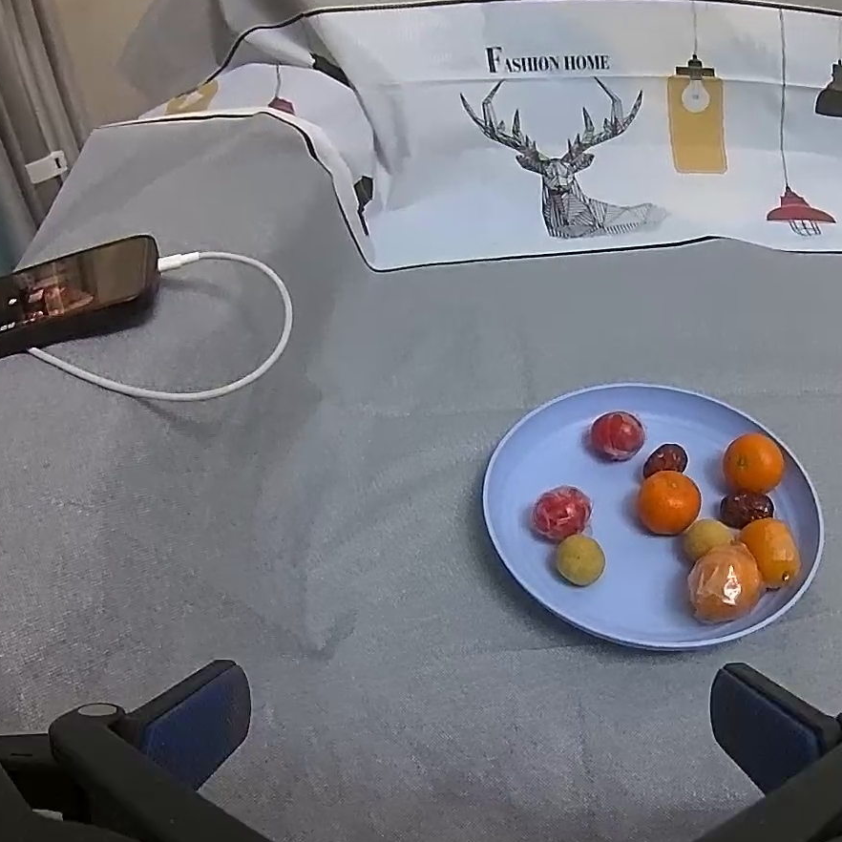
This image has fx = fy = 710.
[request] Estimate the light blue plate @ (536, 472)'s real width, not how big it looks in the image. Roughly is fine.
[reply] 197 mm
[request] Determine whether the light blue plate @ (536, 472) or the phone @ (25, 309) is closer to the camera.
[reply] The phone
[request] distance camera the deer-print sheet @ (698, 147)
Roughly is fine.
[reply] 663 mm
